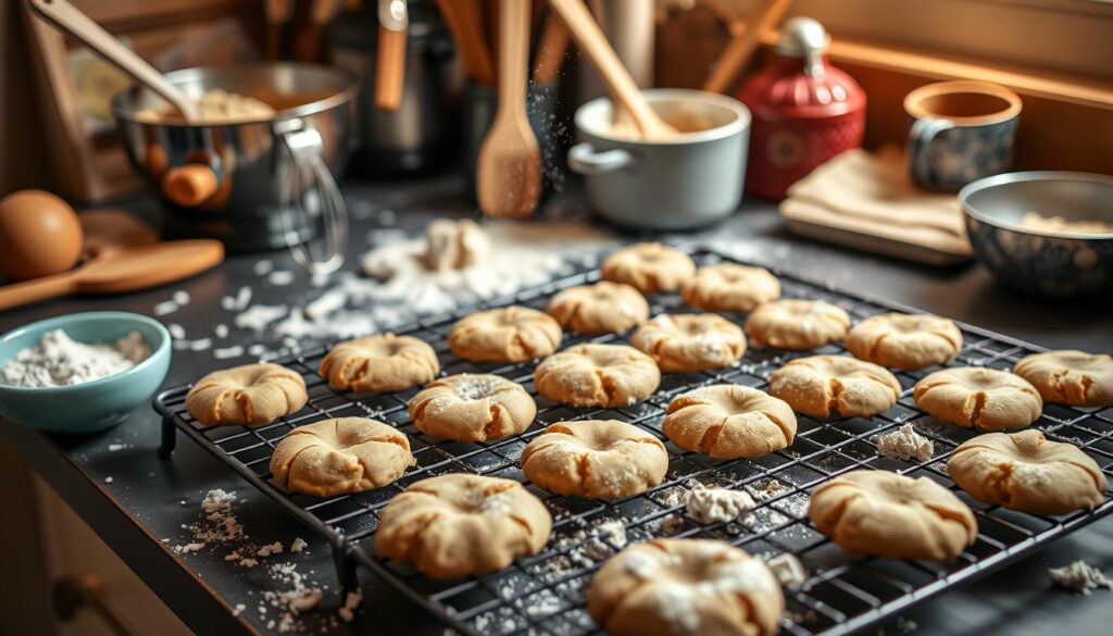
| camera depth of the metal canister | 145 cm. |
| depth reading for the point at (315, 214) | 144 cm. |
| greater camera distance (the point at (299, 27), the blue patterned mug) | The point at (299, 27). |
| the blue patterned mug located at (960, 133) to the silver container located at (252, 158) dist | 55 cm. |
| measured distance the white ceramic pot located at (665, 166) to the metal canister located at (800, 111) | 13 cm. |
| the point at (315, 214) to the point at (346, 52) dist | 18 cm. |
